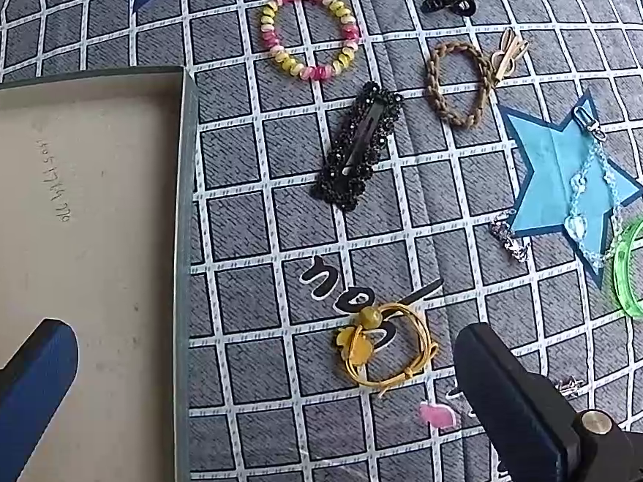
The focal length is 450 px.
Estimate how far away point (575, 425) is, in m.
0.062
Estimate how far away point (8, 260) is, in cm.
26.9
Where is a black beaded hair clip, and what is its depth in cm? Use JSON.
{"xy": [358, 148], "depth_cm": 26.5}
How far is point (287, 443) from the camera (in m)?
0.236
